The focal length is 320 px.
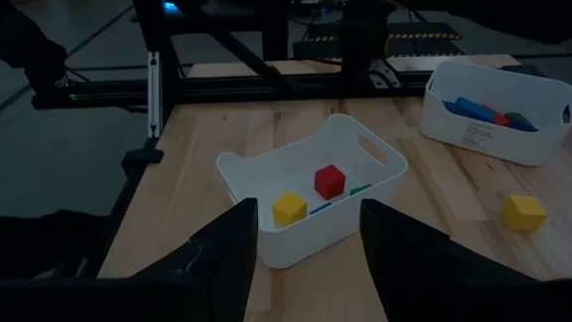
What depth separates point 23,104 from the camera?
2.329 metres

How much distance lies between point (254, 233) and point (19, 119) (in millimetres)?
2785

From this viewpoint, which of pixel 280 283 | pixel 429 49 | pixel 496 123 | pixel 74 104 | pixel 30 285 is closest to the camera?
pixel 30 285

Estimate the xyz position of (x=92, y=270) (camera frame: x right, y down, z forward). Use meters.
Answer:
(-0.219, 0.124, 0.362)

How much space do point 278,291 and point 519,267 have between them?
0.266 m

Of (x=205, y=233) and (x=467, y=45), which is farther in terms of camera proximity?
(x=467, y=45)

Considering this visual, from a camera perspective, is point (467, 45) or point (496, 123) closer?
point (496, 123)

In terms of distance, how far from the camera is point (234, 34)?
0.927 meters

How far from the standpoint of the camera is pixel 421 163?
1.613ft

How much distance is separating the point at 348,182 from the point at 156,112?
1.148ft

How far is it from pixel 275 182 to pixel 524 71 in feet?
1.940

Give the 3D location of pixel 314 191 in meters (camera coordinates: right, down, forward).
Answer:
(0.039, 0.042, 0.449)

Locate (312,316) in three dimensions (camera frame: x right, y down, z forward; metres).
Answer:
(0.026, 0.154, 0.323)

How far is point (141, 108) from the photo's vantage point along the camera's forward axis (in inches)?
25.69

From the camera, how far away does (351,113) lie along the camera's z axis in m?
0.597

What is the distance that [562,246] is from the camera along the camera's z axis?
378mm

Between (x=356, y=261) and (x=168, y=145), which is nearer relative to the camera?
(x=356, y=261)

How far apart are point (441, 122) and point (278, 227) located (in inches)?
12.06

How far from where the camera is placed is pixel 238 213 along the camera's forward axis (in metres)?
0.090

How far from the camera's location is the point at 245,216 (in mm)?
88

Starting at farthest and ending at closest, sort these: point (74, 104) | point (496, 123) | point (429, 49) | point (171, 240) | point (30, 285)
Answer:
point (429, 49) → point (74, 104) → point (496, 123) → point (171, 240) → point (30, 285)

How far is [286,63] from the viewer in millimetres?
754

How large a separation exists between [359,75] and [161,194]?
0.415m
